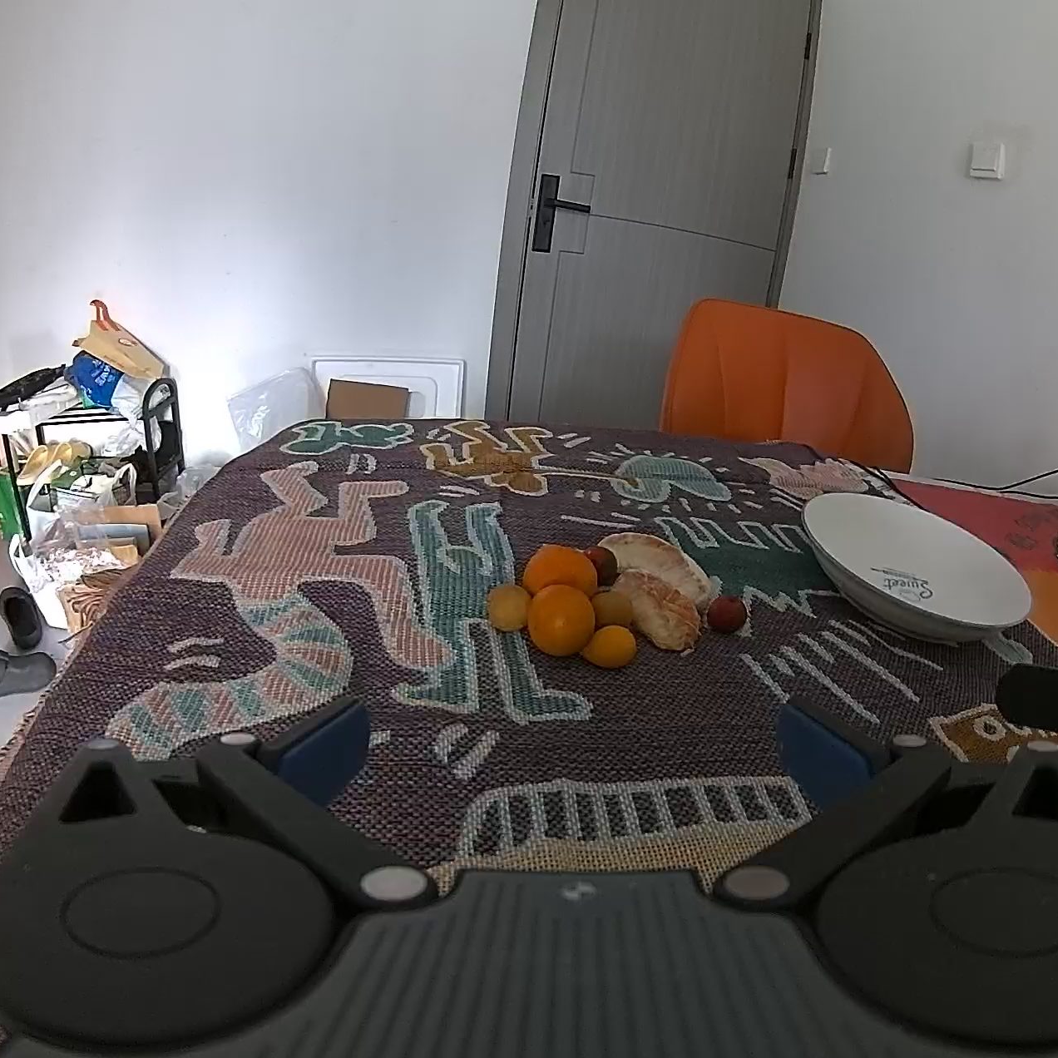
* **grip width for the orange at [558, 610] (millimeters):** 35
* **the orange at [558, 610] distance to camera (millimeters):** 324
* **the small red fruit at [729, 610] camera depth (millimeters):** 371
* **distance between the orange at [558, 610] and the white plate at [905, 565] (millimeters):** 333
